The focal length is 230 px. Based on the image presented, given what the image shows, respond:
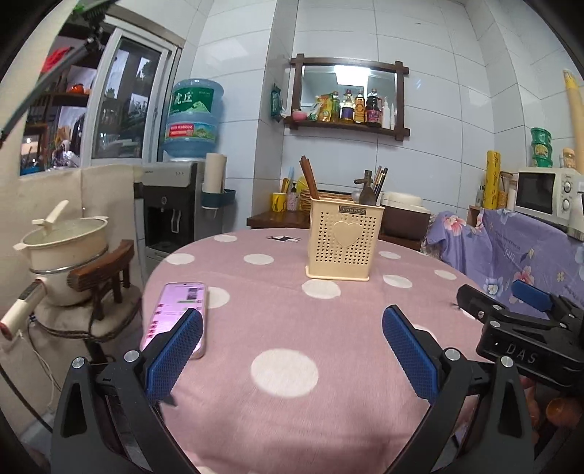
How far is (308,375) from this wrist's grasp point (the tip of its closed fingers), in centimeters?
12.6

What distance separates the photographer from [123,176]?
0.772 metres

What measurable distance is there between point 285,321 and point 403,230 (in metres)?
0.740

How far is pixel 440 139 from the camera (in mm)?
1073

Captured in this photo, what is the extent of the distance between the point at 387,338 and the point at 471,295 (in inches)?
3.30

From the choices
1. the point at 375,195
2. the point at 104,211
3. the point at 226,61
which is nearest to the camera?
the point at 375,195

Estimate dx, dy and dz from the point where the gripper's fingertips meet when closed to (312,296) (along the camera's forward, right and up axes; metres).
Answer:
(0.239, 0.034, -0.053)

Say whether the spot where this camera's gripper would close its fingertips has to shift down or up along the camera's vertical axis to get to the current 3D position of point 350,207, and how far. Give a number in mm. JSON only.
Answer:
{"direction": "up", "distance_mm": 103}

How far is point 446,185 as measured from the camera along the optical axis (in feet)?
3.744

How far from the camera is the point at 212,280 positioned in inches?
15.41

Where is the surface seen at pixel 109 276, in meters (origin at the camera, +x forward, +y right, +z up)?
(0.356, -0.391, -0.067)

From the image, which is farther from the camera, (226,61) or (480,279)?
(226,61)

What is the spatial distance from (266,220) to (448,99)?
56.02 inches

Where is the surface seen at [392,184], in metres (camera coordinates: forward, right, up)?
(1.242, 0.611, 0.371)

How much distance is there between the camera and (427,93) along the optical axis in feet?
3.272

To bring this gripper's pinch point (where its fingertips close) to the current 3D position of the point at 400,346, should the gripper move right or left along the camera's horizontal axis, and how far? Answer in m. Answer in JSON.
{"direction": "right", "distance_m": 0.050}

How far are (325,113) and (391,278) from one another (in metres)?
1.087

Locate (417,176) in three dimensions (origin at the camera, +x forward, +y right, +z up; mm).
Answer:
(1185, 770, 424)

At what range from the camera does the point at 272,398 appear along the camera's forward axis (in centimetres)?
17.0

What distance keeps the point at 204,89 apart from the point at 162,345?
106.5cm

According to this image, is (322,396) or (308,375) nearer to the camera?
(322,396)

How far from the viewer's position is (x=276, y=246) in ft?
2.065

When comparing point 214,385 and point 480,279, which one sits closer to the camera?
point 214,385

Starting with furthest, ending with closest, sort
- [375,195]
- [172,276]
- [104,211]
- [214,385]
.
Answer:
1. [104,211]
2. [375,195]
3. [172,276]
4. [214,385]

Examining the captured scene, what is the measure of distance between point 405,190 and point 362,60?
2.979 feet

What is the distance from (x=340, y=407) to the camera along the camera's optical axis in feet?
0.535

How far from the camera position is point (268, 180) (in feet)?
4.005
